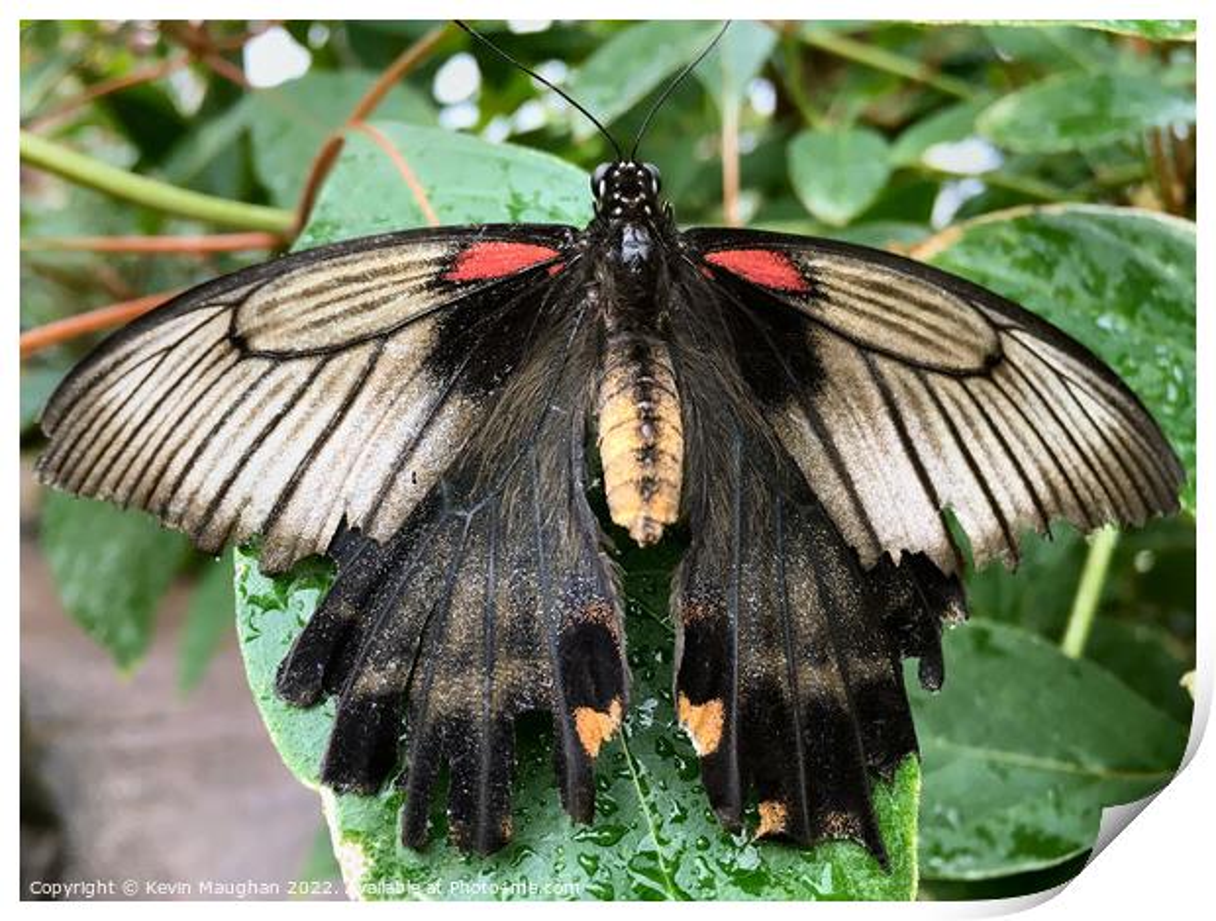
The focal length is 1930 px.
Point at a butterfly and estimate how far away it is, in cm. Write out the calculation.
Pixel: (642, 416)
Opposite edges: (38, 463), (1167, 510)
Size in the image = √((1167 - 38)² + (510 - 463)²) = 1130 px
Actual size ≈ 12.6 cm
Distance from the camera = focal length × actual size / size in the image = 1930 × 12.6 / 1130 = 21.5 cm
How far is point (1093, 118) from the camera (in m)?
0.279
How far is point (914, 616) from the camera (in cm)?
21.4
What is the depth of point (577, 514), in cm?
21.1
